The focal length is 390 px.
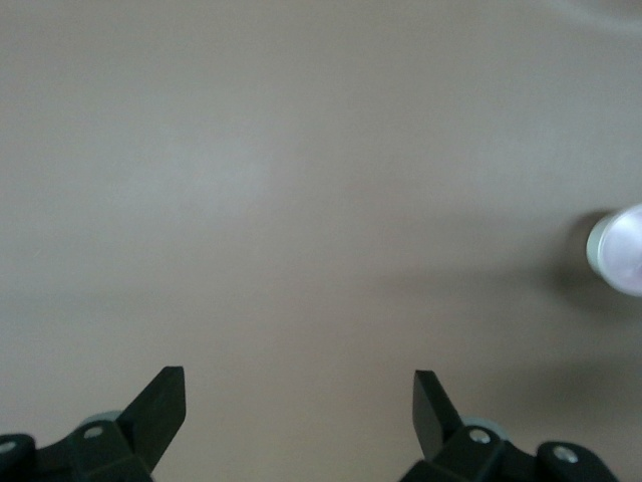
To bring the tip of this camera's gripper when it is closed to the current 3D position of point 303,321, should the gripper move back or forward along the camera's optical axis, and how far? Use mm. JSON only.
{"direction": "forward", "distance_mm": 430}

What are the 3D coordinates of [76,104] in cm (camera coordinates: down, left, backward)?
(-20.9, 36.8, -57.3)

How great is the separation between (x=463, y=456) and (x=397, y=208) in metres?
0.49

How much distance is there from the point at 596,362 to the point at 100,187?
31.17 inches

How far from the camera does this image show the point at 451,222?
0.57 meters

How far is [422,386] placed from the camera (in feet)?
0.45

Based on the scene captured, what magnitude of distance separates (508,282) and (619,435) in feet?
0.95

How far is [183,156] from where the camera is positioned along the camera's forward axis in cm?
57.6

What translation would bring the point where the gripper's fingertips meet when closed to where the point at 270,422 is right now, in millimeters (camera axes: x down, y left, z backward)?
(217, 75, -448)

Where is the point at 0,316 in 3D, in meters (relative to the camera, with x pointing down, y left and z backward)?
(0.114, 0.515, -0.613)

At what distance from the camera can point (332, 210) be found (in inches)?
22.70

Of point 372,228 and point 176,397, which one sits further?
point 372,228

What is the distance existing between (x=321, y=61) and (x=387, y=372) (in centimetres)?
46.9

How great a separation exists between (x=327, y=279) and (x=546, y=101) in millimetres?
404

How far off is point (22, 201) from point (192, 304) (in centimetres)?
30.5

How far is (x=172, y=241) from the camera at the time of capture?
59.0cm

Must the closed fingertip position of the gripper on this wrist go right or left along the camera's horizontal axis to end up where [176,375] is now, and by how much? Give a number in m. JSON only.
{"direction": "left", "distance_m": 0.044}

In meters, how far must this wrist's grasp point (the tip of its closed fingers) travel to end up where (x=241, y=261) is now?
0.44

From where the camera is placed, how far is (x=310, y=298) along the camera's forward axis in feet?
1.94

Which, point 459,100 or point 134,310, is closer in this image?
point 459,100

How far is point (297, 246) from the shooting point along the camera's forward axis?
584mm

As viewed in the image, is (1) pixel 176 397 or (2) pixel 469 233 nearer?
(1) pixel 176 397

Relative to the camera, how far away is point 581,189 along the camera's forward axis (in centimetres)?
55.8

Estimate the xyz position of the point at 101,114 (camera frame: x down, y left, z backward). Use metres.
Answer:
(-0.194, 0.331, -0.574)

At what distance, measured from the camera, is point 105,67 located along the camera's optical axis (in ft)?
1.86
